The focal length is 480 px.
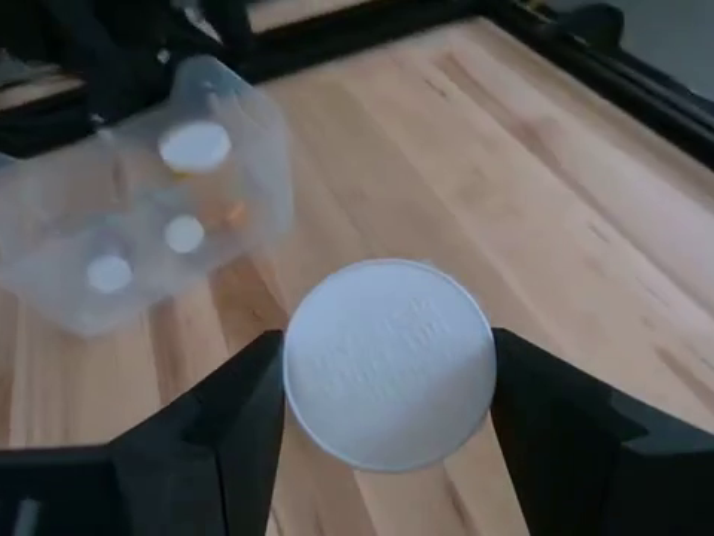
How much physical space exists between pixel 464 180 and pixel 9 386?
1.110 feet

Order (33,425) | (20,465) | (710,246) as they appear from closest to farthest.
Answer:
1. (20,465)
2. (33,425)
3. (710,246)

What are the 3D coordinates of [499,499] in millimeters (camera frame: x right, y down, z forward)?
(67, 110, 229)

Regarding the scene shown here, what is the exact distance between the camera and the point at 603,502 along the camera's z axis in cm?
6.4

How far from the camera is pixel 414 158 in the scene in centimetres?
39.1

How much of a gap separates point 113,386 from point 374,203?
21.4cm

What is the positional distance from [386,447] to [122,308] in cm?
26.3

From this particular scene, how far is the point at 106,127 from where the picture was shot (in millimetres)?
435

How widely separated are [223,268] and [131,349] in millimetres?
79

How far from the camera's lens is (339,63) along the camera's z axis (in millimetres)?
499

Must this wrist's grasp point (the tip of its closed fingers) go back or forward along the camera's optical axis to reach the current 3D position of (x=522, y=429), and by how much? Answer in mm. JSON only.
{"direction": "back", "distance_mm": 23}

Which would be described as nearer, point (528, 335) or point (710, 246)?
point (528, 335)

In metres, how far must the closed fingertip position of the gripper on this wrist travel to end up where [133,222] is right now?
0.21

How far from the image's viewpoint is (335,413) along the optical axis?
0.10m

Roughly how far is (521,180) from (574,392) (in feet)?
1.03

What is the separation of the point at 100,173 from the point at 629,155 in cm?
43.7

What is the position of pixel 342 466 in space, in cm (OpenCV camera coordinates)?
(-0.7, 10.1, 24.5)

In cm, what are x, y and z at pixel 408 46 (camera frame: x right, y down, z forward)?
(5.4, -23.2, 50.6)

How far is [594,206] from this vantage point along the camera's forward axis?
13.42 inches

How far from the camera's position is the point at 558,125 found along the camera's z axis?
0.40m

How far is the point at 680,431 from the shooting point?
6.3 centimetres

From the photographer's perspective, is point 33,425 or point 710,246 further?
point 710,246

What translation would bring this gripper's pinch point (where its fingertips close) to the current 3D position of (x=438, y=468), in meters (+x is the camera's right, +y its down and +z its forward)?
(0.032, 0.081, 0.131)

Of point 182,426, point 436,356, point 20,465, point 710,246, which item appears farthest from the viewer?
point 710,246

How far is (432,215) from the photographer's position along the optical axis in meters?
0.35

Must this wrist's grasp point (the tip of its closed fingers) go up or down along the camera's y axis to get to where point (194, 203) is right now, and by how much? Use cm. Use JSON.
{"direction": "up", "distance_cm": 5.8}

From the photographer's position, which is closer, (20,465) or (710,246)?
(20,465)
